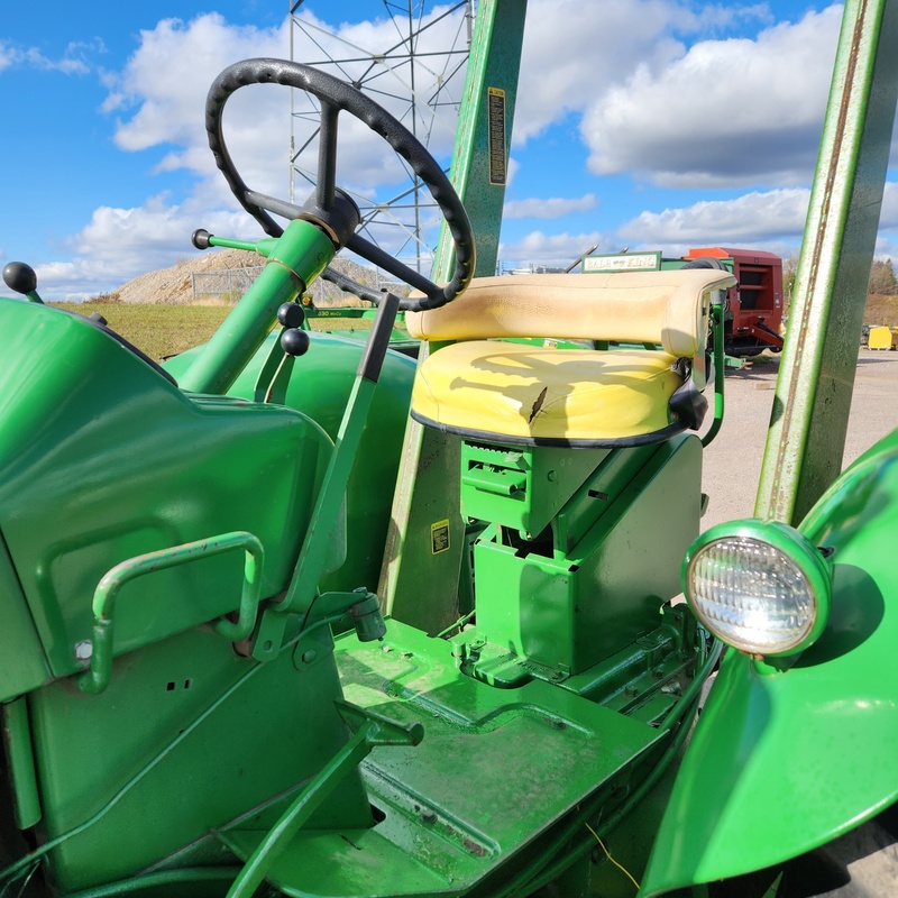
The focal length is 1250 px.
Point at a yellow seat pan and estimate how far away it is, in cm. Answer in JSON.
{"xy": [544, 392], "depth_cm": 191.4}
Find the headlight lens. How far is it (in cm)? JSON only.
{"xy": [758, 587], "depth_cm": 135.9}
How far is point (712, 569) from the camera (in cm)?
138.0
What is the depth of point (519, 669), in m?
2.035
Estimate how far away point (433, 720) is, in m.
1.871
